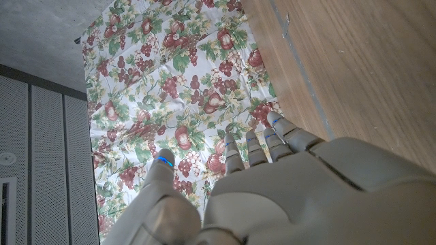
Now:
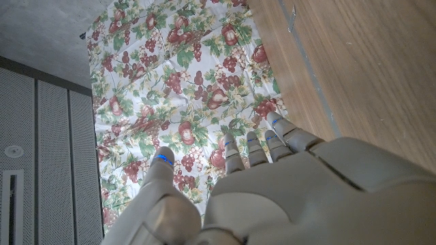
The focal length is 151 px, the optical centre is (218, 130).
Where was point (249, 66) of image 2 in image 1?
[245, 70]
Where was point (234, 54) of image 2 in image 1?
[229, 58]
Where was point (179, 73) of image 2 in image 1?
[175, 78]
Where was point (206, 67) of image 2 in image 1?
[202, 71]
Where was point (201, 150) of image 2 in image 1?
[198, 154]
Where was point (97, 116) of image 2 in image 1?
[92, 121]
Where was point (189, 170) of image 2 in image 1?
[186, 175]
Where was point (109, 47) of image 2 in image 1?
[104, 51]
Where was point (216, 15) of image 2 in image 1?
[212, 20]
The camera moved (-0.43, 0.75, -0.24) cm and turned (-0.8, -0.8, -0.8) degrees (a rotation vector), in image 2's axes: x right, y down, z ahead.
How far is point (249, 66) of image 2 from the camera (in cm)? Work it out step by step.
Same point in image 1: (245, 70)
Lens distortion: small, but non-square pixels can throw off triangulation
Depth by eye ~ 59.3 cm
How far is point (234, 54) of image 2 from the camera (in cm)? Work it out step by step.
Same point in image 1: (229, 58)
Lens distortion: small, but non-square pixels can throw off triangulation
Depth by eye ~ 61.0 cm
